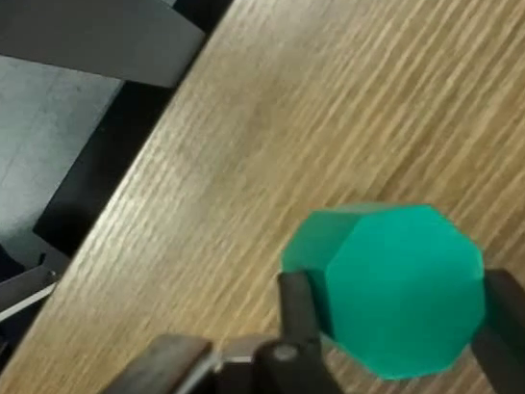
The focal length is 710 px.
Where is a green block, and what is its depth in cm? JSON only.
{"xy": [389, 262], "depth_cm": 16.1}
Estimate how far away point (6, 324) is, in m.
0.38
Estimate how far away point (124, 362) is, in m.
0.24
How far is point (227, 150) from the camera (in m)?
0.22
